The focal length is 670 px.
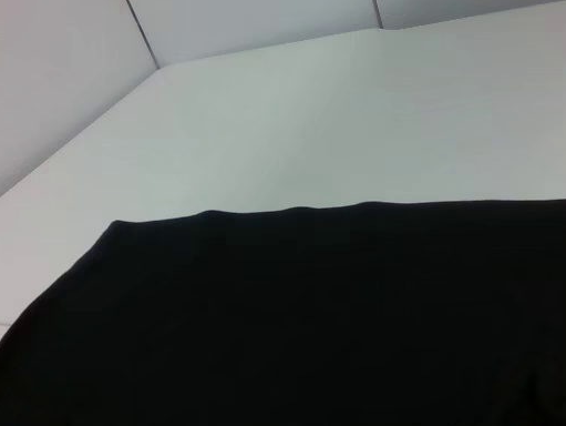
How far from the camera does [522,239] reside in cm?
47.1

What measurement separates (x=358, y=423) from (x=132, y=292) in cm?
27.0

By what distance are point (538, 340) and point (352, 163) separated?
297 mm

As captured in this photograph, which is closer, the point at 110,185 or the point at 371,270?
the point at 371,270

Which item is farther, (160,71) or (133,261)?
(160,71)

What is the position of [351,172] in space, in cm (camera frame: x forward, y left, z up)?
(63.7, -6.6, 3.9)

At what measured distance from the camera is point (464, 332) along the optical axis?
0.417 metres

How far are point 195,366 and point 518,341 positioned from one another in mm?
218

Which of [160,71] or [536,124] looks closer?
[536,124]

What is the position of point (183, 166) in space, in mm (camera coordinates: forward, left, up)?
(788, 117, 54)

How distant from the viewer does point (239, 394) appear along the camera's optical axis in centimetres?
43.9

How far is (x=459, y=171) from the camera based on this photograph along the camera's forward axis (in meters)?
0.574

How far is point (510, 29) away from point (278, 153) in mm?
323

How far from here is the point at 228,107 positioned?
2.971ft

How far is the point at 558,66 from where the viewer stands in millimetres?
674

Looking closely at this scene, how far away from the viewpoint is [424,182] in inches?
22.74

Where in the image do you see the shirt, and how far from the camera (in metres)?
[368, 337], 0.442 metres

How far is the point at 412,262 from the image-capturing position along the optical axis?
0.490 meters
